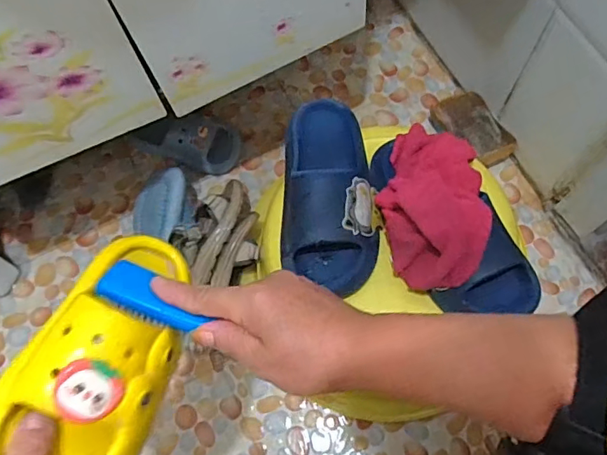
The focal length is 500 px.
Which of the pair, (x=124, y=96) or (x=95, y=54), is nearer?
(x=95, y=54)

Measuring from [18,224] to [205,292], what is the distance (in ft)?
2.290

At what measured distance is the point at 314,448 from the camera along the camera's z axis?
0.715m

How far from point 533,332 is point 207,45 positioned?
0.442 metres

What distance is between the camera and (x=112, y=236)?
862 millimetres

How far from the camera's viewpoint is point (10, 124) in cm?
53.8

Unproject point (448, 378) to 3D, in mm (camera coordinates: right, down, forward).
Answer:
(85, 88, 288)

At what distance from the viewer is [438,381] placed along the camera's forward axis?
0.954ft

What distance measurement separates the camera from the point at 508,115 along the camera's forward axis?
801 mm

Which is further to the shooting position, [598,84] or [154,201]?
[154,201]

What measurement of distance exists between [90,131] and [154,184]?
0.688 feet

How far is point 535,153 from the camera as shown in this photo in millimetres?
776

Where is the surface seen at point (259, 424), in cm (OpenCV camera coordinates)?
(-6.2, 28.4, 73.0)

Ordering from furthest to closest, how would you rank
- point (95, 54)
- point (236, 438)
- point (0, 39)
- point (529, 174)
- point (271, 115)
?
point (271, 115), point (529, 174), point (236, 438), point (95, 54), point (0, 39)

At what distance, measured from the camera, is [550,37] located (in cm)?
64.4

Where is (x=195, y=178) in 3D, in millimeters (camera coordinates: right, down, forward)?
(-186, -85, 891)

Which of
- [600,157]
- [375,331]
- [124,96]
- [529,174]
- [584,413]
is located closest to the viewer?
[584,413]

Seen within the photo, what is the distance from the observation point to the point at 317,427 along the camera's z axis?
0.724 meters

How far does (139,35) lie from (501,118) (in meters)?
0.583

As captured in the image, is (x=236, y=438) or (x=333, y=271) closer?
(x=333, y=271)

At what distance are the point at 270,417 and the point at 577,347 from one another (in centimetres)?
54.8

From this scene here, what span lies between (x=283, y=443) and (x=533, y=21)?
0.684 metres

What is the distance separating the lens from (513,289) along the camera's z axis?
564mm
